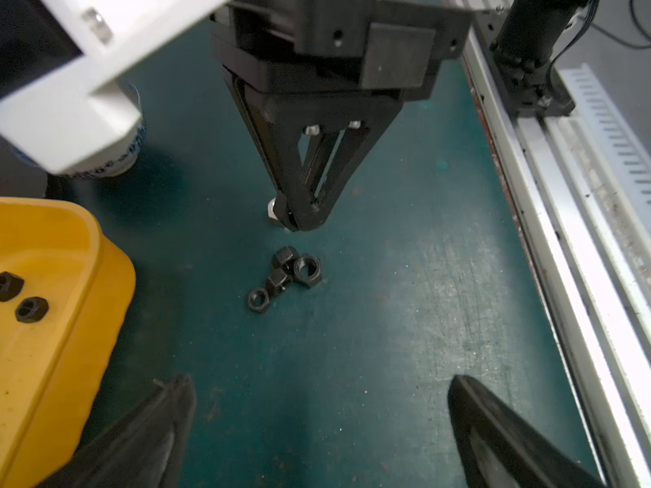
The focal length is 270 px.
Which is the more distant of point x=513, y=413 and point x=514, y=331? -> point x=514, y=331
What's the range from the camera to point x=303, y=196? (in centimetres) -> ~12.6 centimeters
please estimate depth for point x=294, y=288
(in centimetres) -> ~23.2 centimeters
Seen from the camera, which is farther off, point x=398, y=306 or point x=393, y=422? -> point x=398, y=306
In this picture, how far from the camera is point x=365, y=279? (in centimetres) -> ~23.4 centimeters
Distance from point x=513, y=413 to point x=294, y=288? (in centimetres) -> ~17.4 centimeters
